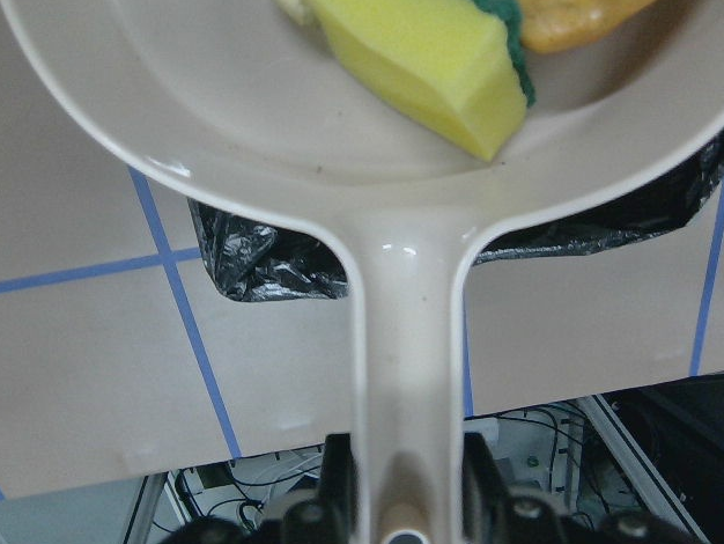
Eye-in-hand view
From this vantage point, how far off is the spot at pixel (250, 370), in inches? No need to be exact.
roughly 19 inches
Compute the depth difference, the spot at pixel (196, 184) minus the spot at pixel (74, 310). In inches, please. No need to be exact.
roughly -11 inches
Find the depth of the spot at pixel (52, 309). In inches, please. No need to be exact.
roughly 17 inches
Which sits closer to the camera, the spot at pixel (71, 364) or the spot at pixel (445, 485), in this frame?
the spot at pixel (445, 485)
